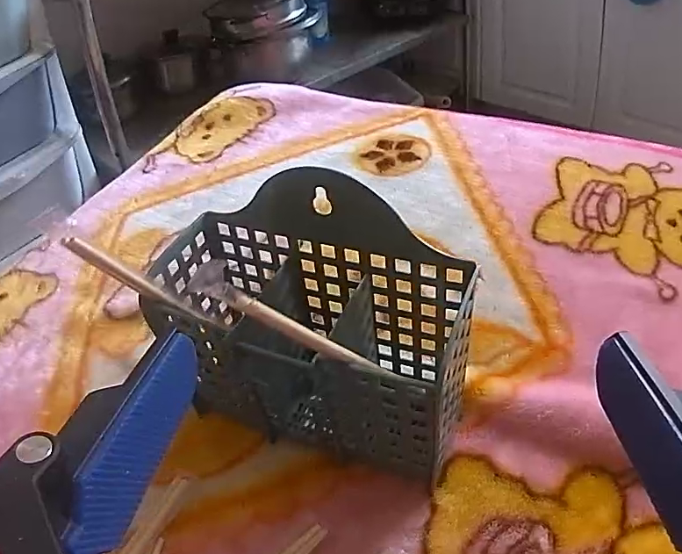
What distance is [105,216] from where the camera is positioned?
0.571 m

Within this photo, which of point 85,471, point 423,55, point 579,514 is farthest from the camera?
point 423,55

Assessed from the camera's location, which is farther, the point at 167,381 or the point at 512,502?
the point at 512,502

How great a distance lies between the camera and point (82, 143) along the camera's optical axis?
900mm

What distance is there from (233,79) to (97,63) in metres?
0.393

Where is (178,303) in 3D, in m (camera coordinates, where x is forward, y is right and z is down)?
(0.289, -0.089, 0.016)

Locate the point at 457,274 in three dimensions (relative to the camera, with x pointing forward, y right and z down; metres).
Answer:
(0.280, 0.061, -0.001)

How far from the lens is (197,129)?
70.3 cm

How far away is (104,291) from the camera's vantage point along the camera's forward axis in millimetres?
472

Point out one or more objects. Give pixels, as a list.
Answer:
- slotted basket [330, 337]

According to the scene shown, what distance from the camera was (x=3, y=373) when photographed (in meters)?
0.405

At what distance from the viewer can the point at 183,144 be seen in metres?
0.676

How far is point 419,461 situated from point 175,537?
0.512ft

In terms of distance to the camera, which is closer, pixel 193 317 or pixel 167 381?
pixel 167 381

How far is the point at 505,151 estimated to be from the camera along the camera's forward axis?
0.573 metres

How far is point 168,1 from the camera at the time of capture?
3.830 ft

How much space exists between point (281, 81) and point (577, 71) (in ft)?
2.938

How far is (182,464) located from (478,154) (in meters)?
0.440
